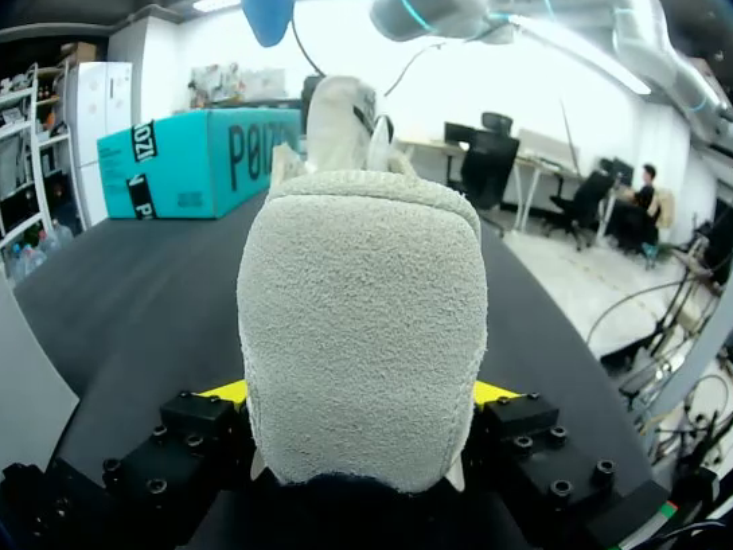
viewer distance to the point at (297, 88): 95.8in
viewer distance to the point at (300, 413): 2.4in
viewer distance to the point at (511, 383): 6.1in
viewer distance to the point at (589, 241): 106.0in
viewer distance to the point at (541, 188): 119.7in
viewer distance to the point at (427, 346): 2.4in
